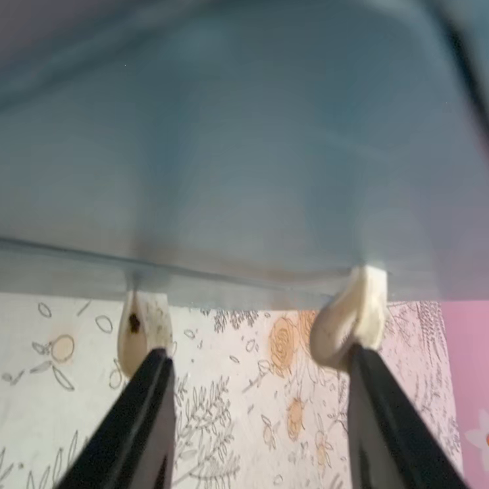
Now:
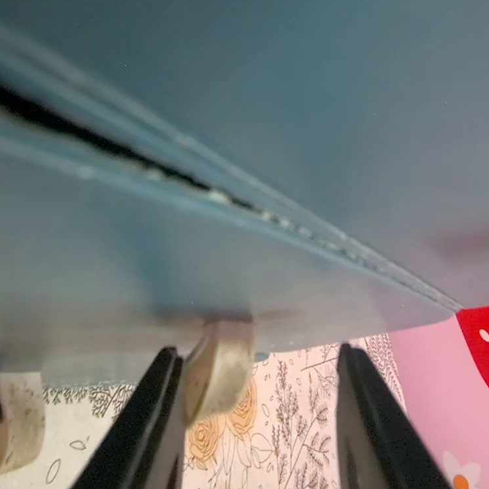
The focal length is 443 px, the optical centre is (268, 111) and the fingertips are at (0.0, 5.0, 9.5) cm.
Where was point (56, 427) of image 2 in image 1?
[183, 339]
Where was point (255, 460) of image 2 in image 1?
[321, 378]
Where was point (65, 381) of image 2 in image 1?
[189, 303]
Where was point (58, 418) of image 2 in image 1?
[184, 332]
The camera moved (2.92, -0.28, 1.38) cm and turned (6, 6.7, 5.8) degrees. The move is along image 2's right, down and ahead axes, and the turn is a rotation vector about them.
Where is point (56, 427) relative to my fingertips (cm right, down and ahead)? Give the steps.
In image 1: (183, 339)
Lens distortion: small
Without the rotation = (183, 339) rotated by (-6, -6.7, -5.8) degrees = (149, 420)
Parallax in x = 149 - 56 = 93 px
Pixels from centre = 149 - 268 = -119 px
Depth = (focal length × move right - pixels from centre × move ahead) / parallax = (443 × 2.92 - (-119) × 1.38) / 93 = (1293.56 - (-164.22)) / 93 = 1457.78 / 93 = 15.7 cm
Right of the camera ≈ -7.4 cm
Down from the camera ≈ 10.5 cm
Offset = (right, down, depth) - fingertips = (-7.4, 10.5, 15.7) - (0.0, 5.0, 9.5) = (-7.4, 5.5, 6.2) cm
Would the fingertips close on that exact spot? no
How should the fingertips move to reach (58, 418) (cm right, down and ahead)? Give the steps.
In image 1: (184, 332)
Lens distortion: small
Without the rotation = (184, 332) rotated by (-6, -6.7, -5.8) degrees = (149, 412)
Parallax in x = 149 - 58 = 91 px
Pixels from centre = 149 - 268 = -119 px
Depth = (focal length × move right - pixels from centre × move ahead) / parallax = (443 × 2.92 - (-119) × 1.38) / 91 = (1293.56 - (-164.22)) / 91 = 1457.78 / 91 = 16.0 cm
Right of the camera ≈ -7.5 cm
Down from the camera ≈ 10.4 cm
Offset = (right, down, depth) - fingertips = (-7.5, 10.4, 16.0) - (0.0, 5.0, 9.5) = (-7.5, 5.4, 6.5) cm
Would the fingertips close on that exact spot? no
